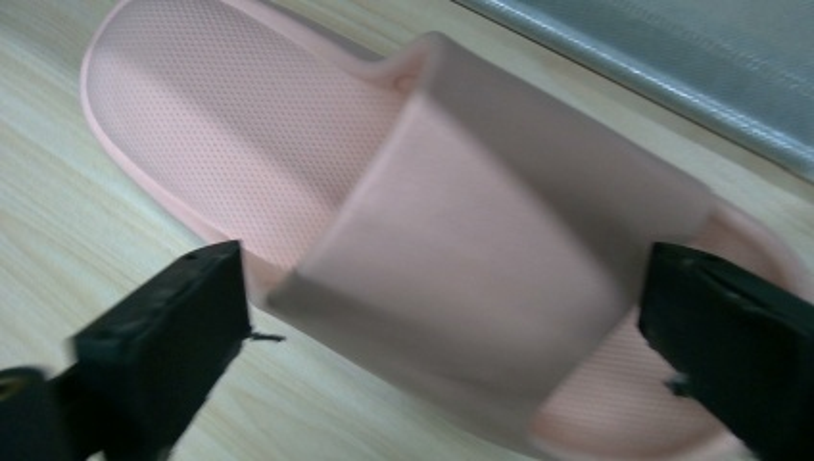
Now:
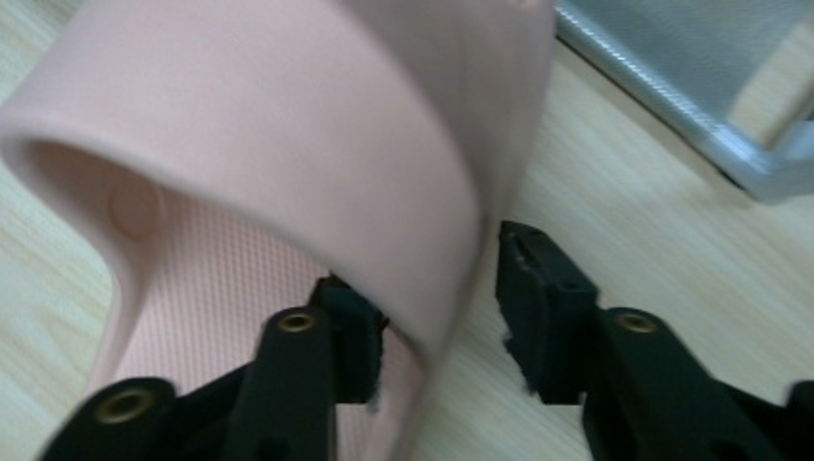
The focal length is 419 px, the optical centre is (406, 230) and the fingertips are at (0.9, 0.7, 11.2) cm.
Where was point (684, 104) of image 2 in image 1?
[782, 140]
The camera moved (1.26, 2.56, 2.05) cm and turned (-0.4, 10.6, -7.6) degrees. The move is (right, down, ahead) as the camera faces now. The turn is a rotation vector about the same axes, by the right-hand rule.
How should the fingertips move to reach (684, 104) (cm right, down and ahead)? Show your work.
Same point in image 1: (782, 140)
Lens distortion: small
Without the rotation = (782, 140) rotated by (0.4, -10.6, 7.6) degrees = (668, 188)
Parallax in y = 188 - 104 = 84 px
Pixels from centre = 188 - 230 = -42 px
Depth = (focal length * move down - pixels from centre * move ahead) / parallax = (419 * 2.56 - (-42) * 2.05) / 84 = (1072.64 - (-86.1)) / 84 = 1158.74 / 84 = 13.8 cm
Right of the camera ~ 9.3 cm
Down from the camera ~ -4.2 cm
Offset = (right, down, depth) - fingertips = (9.3, -4.2, 13.8) - (0.9, 0.7, 11.2) = (8.4, -4.9, 2.6) cm
Would closing now pinch that exact spot? no
